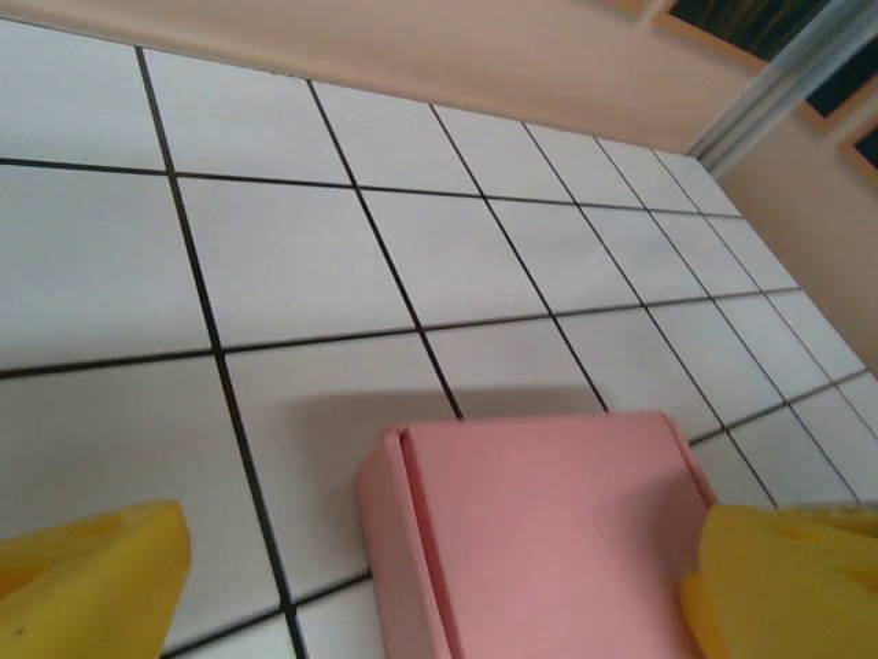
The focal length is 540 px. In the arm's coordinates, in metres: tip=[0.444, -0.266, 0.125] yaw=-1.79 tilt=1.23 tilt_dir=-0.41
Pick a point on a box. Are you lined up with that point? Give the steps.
Box: at (549, 537)
Going straight down, the gripper lands at: (273, 649)
Offset right in the picture ≈ 0.081 m
Offset up in the picture ≈ 0.036 m
Picture right, in the arm's axes = (cos(yaw), sin(yaw)) = (cos(-1.79), sin(-1.79)) = (-0.217, -0.976)
Picture up, in the arm's axes = (-sin(yaw), cos(yaw)) = (0.976, -0.217)
Move = offset right · picture right + offset up · picture up = 0.081 · (-0.217, -0.976) + 0.036 · (0.976, -0.217) = (0.018, -0.087) m
Goal = tip + move = (0.444, -0.266) + (0.018, -0.087) = (0.462, -0.353) m
Distance to move = √(0.018² + (-0.087)²) = 0.089 m
Lined up (within 0.02 m)? 0.089 ≥ 0.02, so no
